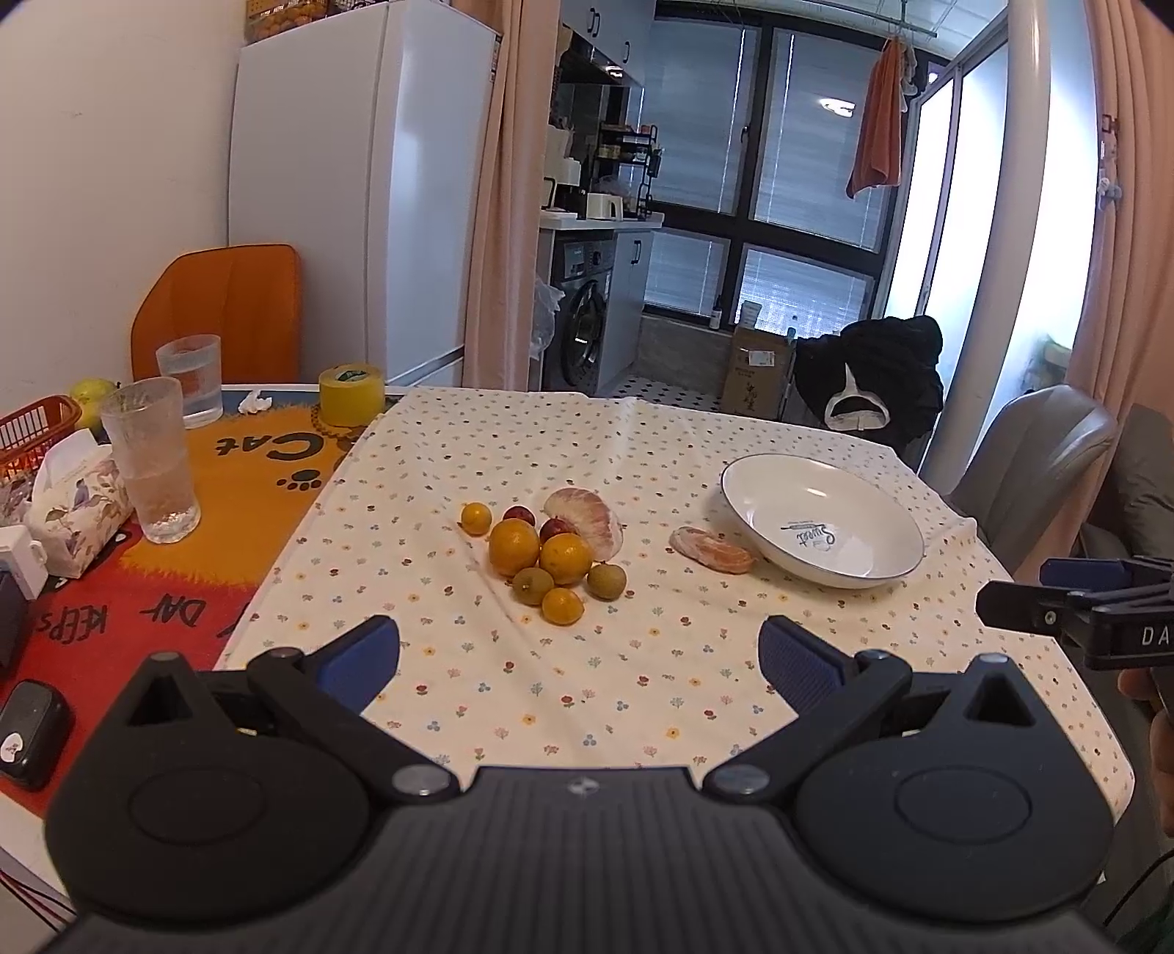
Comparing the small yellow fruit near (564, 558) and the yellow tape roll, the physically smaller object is the small yellow fruit.
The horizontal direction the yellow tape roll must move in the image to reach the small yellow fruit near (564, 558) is right.
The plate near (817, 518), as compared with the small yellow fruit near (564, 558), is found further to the right in the image.
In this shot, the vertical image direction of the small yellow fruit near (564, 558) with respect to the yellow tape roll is down.
